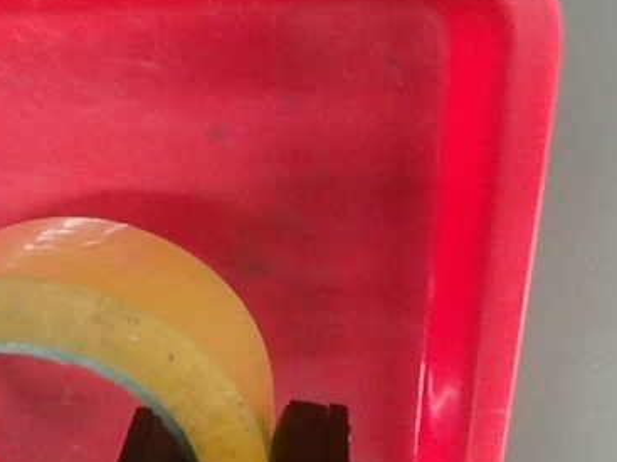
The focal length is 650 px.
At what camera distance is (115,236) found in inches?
5.77

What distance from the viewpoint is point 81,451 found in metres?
0.247

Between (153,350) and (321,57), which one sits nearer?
(153,350)

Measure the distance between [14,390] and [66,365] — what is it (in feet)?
0.074

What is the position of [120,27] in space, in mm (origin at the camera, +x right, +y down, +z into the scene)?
(-56, -60, 191)

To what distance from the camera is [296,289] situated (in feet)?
0.760

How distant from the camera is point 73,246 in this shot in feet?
0.436

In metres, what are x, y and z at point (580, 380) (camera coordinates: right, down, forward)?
(0.108, 0.060, 0.263)

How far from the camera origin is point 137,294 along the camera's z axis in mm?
122

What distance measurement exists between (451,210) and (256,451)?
122 millimetres

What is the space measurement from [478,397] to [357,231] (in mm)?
72

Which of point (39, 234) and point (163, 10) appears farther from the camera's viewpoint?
point (163, 10)

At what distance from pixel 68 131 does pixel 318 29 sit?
0.084m

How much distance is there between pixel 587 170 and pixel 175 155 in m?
0.141

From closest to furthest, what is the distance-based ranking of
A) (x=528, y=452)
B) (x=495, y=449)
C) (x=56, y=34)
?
1. (x=56, y=34)
2. (x=495, y=449)
3. (x=528, y=452)

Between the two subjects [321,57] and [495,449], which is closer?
[321,57]

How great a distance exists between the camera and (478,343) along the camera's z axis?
0.221m

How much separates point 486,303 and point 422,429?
71 mm

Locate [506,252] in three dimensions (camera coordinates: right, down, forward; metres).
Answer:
(0.062, 0.007, 0.207)

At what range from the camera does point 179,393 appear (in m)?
0.122

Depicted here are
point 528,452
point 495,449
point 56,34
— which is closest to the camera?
point 56,34

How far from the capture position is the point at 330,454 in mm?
124

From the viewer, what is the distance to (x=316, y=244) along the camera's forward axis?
0.226m
